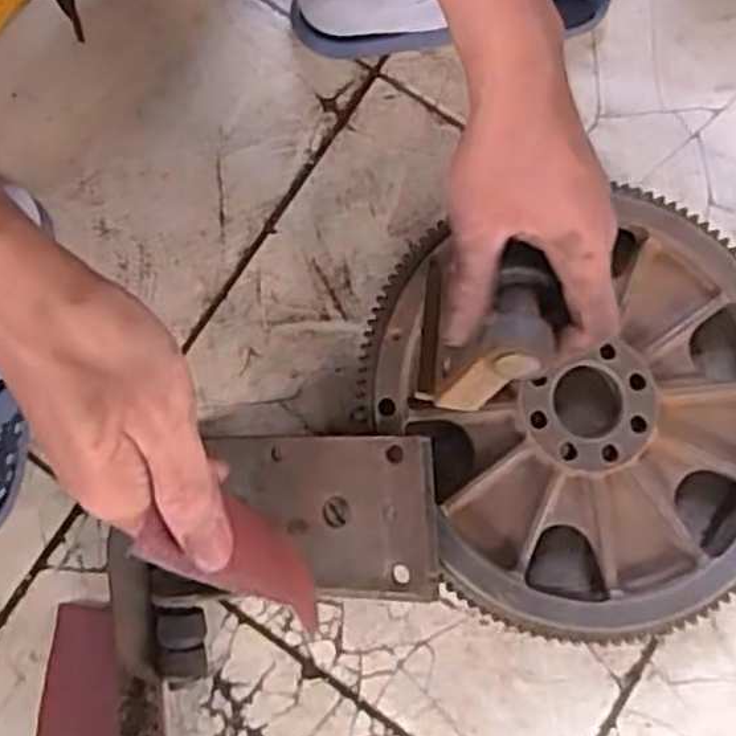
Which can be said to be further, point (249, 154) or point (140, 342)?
point (249, 154)

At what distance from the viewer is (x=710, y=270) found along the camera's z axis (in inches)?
25.88

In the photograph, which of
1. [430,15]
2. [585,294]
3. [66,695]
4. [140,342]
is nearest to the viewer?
[140,342]

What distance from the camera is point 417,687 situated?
0.682m

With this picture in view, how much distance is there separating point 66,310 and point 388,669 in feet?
1.568

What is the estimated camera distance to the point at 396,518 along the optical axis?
61.9 cm

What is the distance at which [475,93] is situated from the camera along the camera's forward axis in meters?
0.370

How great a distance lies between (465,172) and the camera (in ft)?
1.250

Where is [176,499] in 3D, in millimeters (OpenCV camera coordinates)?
(-65, 42, 297)

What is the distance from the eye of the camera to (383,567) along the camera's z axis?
620 mm

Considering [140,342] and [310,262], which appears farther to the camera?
[310,262]

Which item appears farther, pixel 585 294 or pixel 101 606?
pixel 101 606

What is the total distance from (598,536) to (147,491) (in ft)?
1.425

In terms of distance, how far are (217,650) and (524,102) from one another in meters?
0.474

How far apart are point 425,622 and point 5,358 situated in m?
0.468

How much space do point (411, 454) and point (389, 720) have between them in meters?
0.203

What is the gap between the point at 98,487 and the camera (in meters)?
0.292

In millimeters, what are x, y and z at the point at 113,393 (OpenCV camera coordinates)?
(-84, 7, 280)

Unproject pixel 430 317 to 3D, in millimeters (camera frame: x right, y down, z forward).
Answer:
(42, -39, 606)

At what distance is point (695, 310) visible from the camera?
67.2 cm

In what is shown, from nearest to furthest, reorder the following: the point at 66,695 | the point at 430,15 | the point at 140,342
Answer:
the point at 140,342, the point at 430,15, the point at 66,695

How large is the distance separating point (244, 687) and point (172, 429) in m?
0.437

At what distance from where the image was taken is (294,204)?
671mm
